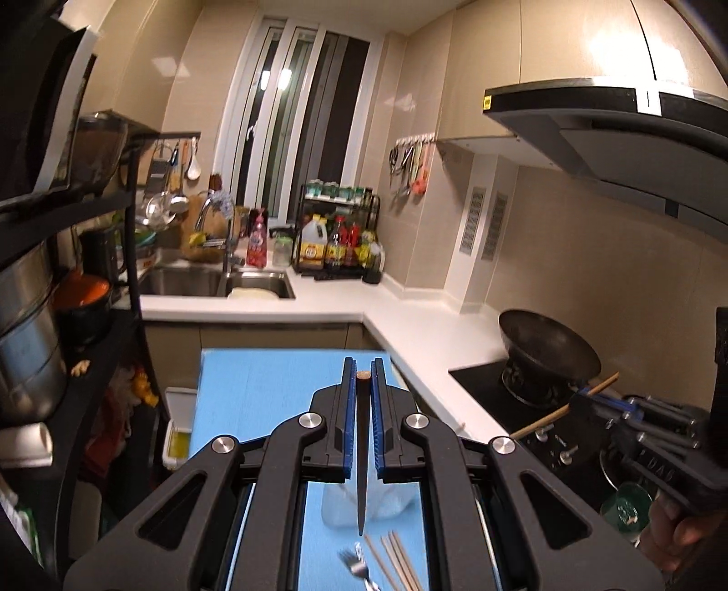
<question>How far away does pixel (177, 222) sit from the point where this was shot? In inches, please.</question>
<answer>41.7 inches</answer>
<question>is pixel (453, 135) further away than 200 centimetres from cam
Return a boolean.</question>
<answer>False</answer>
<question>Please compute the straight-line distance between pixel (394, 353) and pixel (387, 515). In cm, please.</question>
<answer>49.6 centimetres</answer>
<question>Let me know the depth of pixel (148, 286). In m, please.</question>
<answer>0.962 metres</answer>
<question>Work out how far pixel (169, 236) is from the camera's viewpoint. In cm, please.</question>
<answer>109.6 centimetres</answer>
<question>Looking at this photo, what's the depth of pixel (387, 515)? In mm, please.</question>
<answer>366 millimetres</answer>
